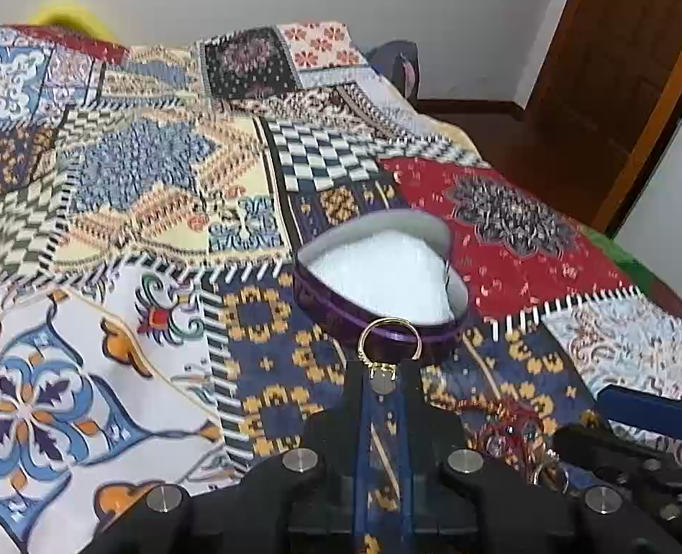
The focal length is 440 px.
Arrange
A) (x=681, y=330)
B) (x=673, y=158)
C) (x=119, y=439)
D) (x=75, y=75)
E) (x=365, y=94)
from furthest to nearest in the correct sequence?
(x=673, y=158)
(x=365, y=94)
(x=75, y=75)
(x=681, y=330)
(x=119, y=439)

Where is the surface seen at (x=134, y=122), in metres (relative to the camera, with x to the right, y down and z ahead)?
(-0.193, -0.139, 0.358)

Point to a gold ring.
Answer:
(362, 339)

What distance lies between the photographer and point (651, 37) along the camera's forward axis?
124.4 centimetres

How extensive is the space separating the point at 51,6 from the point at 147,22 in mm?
326

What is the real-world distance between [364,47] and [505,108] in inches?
36.86

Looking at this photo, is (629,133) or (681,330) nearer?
(681,330)

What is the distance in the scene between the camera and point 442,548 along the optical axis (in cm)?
6.6

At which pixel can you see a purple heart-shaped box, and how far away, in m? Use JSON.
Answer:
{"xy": [384, 277], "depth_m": 0.252}

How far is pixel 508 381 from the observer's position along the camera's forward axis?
22.4 cm

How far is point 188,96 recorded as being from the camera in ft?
1.77

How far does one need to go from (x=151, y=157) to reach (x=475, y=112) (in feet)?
6.58

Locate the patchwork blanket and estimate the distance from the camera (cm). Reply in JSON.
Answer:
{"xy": [96, 230], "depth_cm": 26.8}

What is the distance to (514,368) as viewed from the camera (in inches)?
8.98

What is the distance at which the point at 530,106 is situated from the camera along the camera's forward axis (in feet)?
6.44

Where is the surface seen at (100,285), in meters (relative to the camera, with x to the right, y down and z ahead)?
(-0.137, 0.006, 0.225)

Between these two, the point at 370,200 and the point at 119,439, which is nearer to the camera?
the point at 119,439

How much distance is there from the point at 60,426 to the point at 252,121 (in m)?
0.31

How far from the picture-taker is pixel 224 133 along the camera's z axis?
36.0 centimetres

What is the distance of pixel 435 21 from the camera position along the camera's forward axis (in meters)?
1.53
